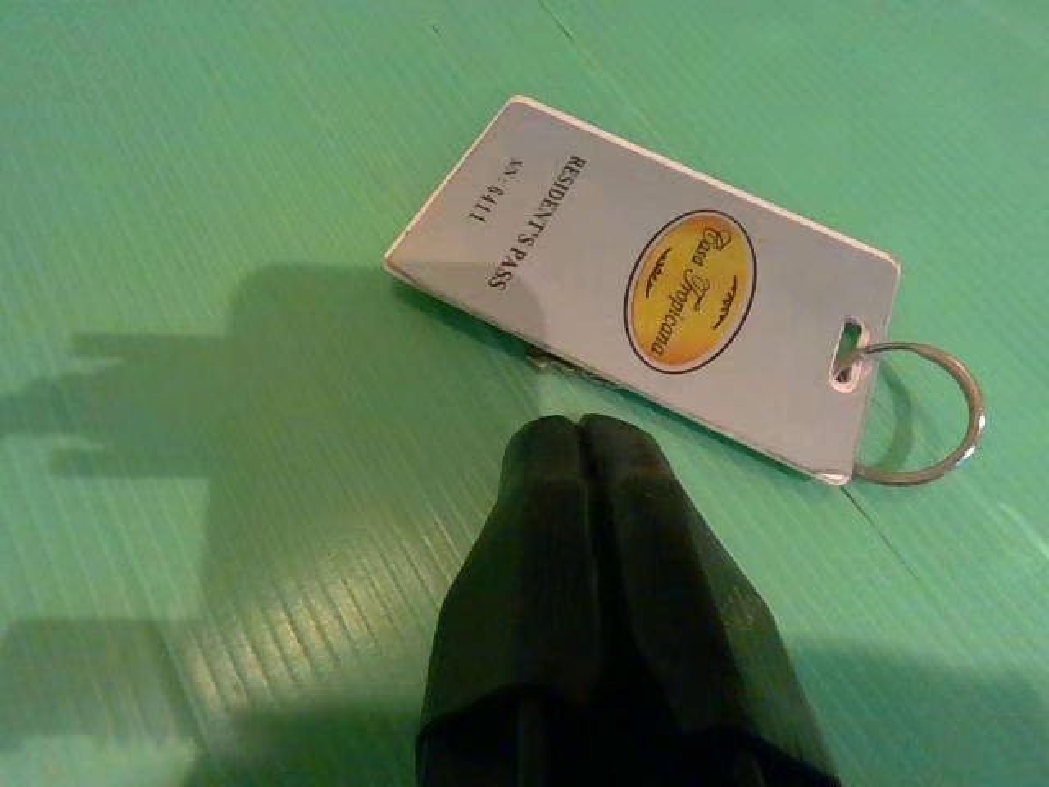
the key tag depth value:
11.2 centimeters
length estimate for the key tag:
10.1 centimeters
